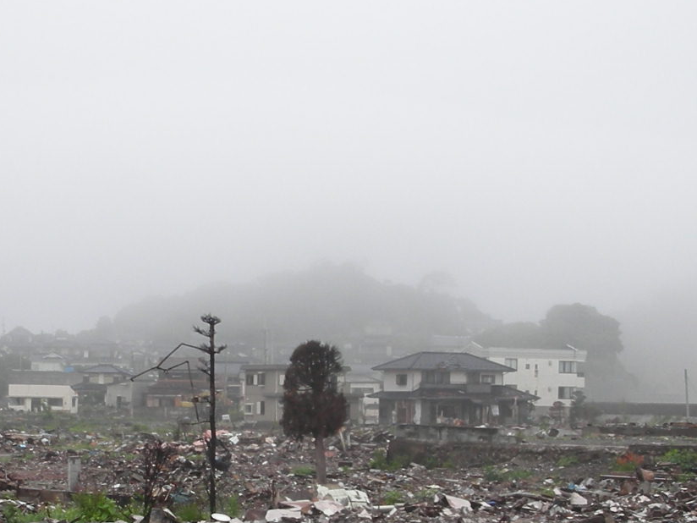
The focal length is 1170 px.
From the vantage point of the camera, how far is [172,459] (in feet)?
102

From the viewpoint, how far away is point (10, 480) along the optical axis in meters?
28.6

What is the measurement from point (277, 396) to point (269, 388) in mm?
3167

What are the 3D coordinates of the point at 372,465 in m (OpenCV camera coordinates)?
(0.86, 7.28, 41.86)

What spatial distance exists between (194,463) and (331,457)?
11605 mm

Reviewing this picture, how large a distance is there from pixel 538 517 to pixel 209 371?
7.07 meters

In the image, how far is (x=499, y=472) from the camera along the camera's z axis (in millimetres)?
37273

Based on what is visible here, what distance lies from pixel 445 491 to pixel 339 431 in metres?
19.0

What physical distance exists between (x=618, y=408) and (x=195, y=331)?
65256 mm

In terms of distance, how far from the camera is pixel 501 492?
92.5 feet

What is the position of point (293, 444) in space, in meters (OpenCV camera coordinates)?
(-2.22, 7.48, 47.52)

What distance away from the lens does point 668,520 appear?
804 inches

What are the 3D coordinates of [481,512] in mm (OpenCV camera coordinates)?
(2613, 4983, 23461)

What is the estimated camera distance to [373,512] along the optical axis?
2311 centimetres

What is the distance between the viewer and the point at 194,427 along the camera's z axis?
56751 mm

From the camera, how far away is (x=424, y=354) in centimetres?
7476

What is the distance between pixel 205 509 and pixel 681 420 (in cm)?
4943

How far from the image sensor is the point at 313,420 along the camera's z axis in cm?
4092
